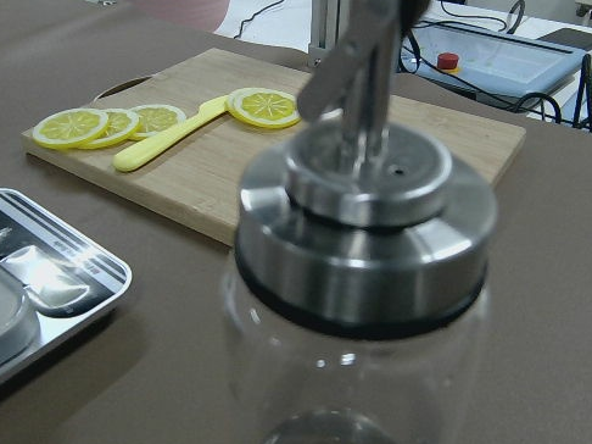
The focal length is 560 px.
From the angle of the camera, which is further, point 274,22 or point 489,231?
point 274,22

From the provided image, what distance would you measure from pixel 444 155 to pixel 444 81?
27.39 inches

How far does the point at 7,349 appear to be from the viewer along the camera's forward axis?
25.1cm

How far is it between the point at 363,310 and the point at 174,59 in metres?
0.568

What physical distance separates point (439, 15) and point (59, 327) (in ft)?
3.362

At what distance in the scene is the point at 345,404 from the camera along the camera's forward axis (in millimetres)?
114

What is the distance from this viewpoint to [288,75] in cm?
53.7

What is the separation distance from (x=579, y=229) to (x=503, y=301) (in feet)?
0.318

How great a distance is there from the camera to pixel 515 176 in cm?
42.9

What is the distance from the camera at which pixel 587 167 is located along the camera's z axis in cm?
44.1

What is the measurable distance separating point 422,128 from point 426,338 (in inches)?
14.60

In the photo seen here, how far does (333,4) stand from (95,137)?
10.48 inches

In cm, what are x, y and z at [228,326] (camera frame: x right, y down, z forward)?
(-1.5, 2.3, 12.4)

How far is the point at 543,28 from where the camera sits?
1.026 metres

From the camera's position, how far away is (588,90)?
0.491m

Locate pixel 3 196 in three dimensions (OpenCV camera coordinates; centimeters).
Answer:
(-18.8, -1.6, 35.8)

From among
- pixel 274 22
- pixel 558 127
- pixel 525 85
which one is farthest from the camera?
pixel 274 22

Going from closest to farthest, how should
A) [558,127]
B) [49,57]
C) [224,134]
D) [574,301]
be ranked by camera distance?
[574,301], [224,134], [558,127], [49,57]

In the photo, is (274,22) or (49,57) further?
(274,22)

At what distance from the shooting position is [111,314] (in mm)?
307

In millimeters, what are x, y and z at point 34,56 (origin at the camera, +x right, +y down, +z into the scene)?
(-290, -184, 614)

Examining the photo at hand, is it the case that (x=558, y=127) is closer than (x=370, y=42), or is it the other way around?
(x=370, y=42)

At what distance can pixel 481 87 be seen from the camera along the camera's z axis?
0.745 metres
